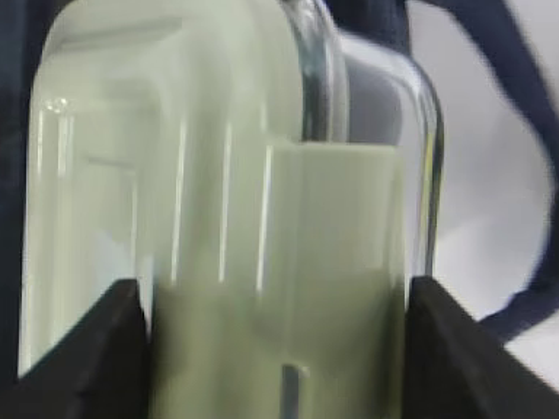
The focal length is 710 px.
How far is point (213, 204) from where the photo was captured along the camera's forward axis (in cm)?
10.0

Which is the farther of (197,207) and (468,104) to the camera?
(468,104)

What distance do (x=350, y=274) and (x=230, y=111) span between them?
28mm

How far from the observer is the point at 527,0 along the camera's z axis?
287 millimetres

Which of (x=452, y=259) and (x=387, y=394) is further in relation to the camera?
(x=452, y=259)

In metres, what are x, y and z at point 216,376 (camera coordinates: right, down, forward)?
(-0.009, 0.023, 0.102)

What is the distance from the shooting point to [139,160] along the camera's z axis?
0.379ft

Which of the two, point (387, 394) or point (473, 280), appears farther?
point (473, 280)

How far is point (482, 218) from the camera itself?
0.313 meters

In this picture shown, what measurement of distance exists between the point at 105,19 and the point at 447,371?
0.078 meters

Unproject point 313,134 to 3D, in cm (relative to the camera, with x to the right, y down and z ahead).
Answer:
(0.5, -1.1, 10.0)

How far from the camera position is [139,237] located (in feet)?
0.379

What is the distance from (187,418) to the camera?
106 millimetres

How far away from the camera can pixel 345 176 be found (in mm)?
100

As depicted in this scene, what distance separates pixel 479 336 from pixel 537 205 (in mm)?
216

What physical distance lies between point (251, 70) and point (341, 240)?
0.088 ft

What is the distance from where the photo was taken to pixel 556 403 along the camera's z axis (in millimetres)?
82

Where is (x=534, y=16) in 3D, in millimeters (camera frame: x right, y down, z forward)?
(103, -78, 285)

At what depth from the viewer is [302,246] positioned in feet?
0.318

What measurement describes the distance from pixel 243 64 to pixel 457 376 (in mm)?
50

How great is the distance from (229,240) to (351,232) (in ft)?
0.057
